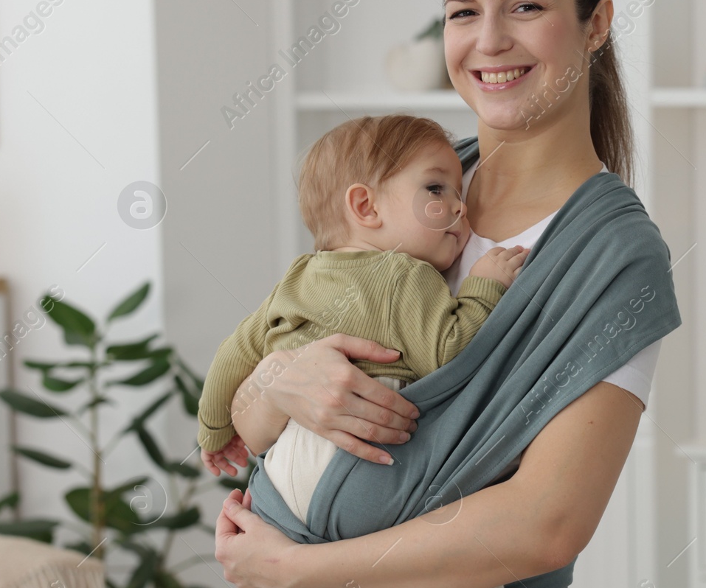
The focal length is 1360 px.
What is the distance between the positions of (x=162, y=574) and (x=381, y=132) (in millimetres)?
1717

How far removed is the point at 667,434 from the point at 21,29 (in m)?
1.80

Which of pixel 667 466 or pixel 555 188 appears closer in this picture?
pixel 555 188

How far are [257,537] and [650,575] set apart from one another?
2.05m

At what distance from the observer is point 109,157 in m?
3.16

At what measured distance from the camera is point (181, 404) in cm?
322

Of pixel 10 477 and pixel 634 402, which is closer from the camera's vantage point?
pixel 634 402

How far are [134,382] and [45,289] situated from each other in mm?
530

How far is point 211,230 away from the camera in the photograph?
3.25 metres

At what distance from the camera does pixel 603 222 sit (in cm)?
124

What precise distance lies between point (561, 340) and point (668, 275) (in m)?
0.11

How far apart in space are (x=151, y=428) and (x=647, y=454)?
1.15 meters

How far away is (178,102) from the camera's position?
3.16 meters

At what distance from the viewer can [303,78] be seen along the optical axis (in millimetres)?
3557

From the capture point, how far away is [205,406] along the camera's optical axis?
1.48 m

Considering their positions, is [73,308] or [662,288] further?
[73,308]

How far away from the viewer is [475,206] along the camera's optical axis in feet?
4.71

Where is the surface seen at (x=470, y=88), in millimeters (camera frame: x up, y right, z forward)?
(201, 115, 1354)

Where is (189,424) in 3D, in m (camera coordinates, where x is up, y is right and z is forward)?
(-0.31, -0.39, 3.25)

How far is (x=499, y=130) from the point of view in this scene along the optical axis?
4.43 ft

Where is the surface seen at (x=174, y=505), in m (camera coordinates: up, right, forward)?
(-0.50, -0.42, 3.16)
